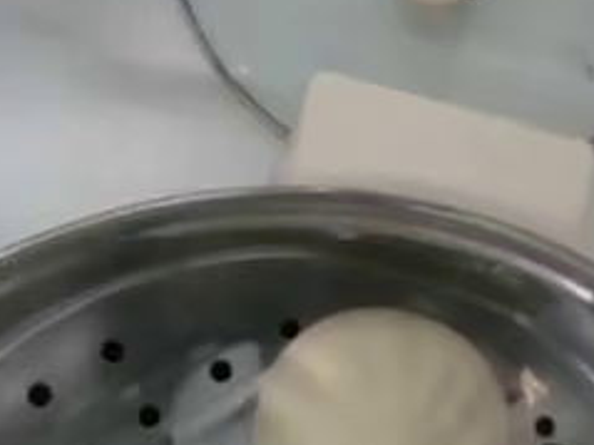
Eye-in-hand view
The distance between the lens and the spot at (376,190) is 210 mm.
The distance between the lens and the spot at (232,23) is 421 mm.
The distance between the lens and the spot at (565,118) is 415 mm.
